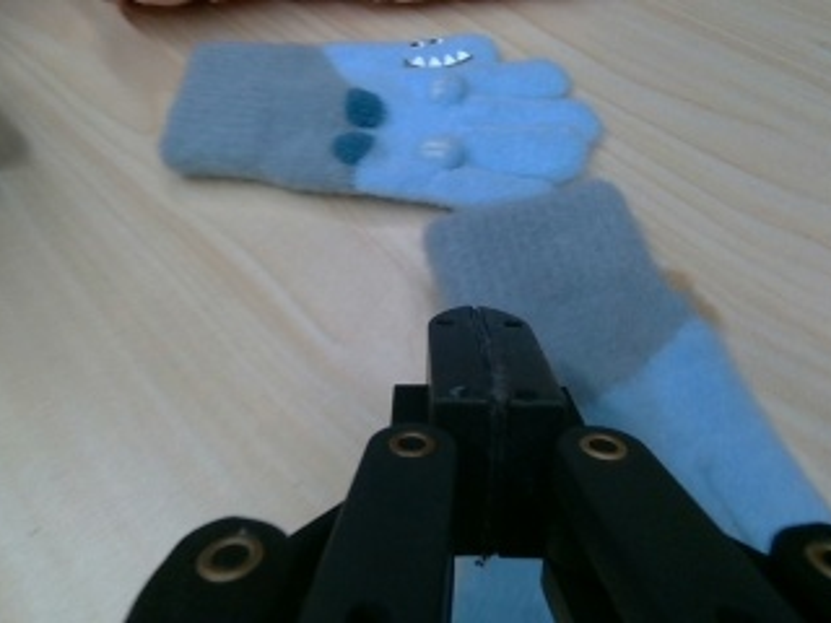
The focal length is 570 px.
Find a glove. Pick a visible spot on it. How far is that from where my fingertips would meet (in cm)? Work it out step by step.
Where the fingertips would meet: at (461, 344), depth ≈ 11.2 cm
Glove: at (424, 123), depth ≈ 17.9 cm
Forward = object depth − fingertip depth = 17.9 − 11.2 = 6.7 cm
Right of the fingertips ≈ -0.6 cm
Down from the fingertips ≈ -6.6 cm
Straight-line distance = √(forward² + right² + down²) = √(6.7² + (-0.6)² + (-6.6)²) = 9.4 cm
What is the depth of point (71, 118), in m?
0.209
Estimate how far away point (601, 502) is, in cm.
6.0
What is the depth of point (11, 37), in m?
0.238
